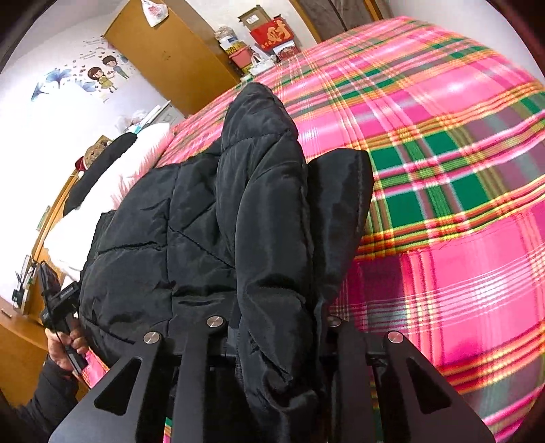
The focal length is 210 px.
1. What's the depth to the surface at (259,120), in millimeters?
Approx. 116 mm
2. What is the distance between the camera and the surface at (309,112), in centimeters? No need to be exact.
Approx. 36 cm
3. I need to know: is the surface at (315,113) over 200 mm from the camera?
Yes
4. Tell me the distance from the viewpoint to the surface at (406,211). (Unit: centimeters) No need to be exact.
Approx. 17 cm
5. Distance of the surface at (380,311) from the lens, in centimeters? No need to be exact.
Approx. 14 cm
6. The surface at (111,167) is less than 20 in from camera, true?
No
